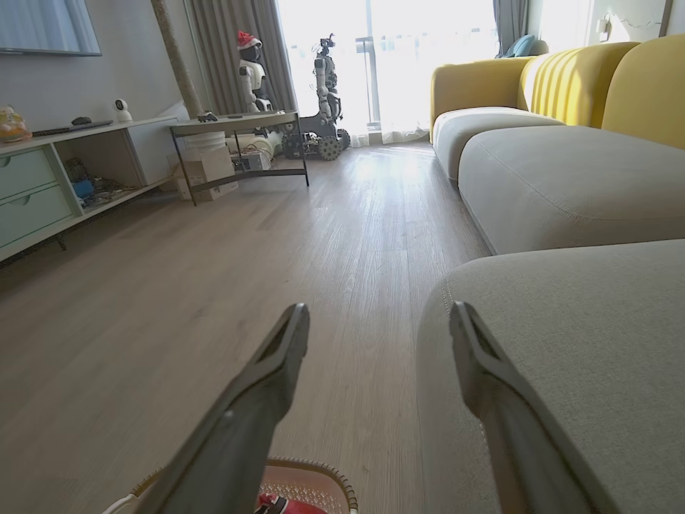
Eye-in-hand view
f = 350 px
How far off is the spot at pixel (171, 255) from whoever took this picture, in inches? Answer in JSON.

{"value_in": 66.8}

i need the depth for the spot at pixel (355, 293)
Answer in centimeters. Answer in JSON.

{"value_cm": 116.0}

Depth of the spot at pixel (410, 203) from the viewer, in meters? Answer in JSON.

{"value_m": 1.941}

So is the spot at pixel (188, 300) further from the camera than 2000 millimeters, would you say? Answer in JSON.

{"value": false}

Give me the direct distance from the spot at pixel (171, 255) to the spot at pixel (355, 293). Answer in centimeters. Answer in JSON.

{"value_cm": 98.0}

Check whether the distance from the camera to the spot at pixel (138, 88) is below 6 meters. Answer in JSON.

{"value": true}

